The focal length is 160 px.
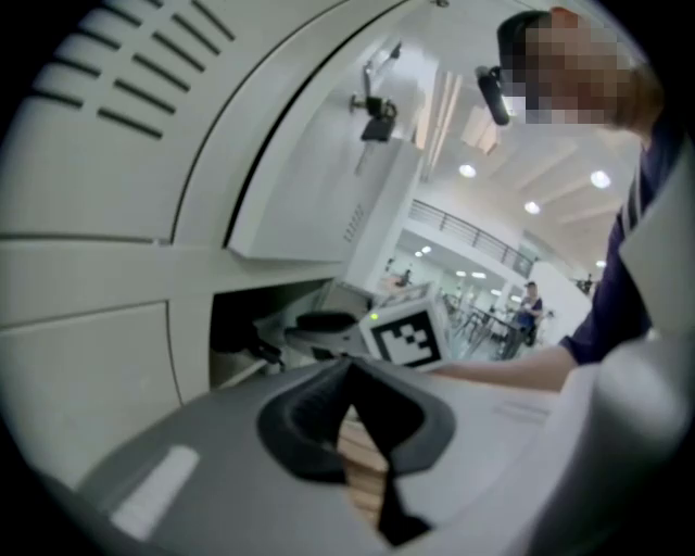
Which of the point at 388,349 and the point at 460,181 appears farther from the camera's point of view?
the point at 460,181

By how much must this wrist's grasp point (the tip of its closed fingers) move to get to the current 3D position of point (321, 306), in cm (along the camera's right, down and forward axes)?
(-6.5, 0.8, 22.8)

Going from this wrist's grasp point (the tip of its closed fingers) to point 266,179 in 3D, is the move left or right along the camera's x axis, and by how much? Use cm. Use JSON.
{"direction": "left", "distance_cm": 5.5}

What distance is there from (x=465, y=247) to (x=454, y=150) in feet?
10.822

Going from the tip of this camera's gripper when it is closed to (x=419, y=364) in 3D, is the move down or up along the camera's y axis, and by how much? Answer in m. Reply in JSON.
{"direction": "down", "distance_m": 0.026}

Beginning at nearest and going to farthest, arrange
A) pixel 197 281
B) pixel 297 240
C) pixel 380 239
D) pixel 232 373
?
pixel 197 281 < pixel 297 240 < pixel 232 373 < pixel 380 239

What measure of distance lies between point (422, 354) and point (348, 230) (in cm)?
20.0

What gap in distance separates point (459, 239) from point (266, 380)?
670.0 cm

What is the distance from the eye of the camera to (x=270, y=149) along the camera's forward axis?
7.7cm

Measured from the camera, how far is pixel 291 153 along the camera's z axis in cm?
8.0

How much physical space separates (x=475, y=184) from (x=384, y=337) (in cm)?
713.5

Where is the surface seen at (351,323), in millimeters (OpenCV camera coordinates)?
(3, 62, 216)

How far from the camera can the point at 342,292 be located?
0.341m

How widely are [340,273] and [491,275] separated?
7.268 metres

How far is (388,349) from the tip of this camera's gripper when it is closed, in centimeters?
3.8

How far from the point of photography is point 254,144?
70 mm

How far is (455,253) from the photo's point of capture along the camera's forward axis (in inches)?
213.01

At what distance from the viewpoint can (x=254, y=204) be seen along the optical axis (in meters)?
0.082

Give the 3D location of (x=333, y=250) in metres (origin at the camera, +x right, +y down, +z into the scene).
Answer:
(-0.022, -0.039, 0.230)

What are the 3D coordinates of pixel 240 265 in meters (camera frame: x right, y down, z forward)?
(-0.076, -0.008, 0.103)

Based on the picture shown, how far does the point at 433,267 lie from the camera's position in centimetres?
578.9

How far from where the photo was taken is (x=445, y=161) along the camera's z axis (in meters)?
4.344

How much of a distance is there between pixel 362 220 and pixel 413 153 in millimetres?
229

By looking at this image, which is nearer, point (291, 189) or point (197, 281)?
point (197, 281)

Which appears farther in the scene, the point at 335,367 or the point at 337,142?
the point at 337,142

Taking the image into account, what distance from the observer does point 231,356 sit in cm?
25.6

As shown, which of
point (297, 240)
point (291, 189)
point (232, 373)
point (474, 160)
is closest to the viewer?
point (291, 189)
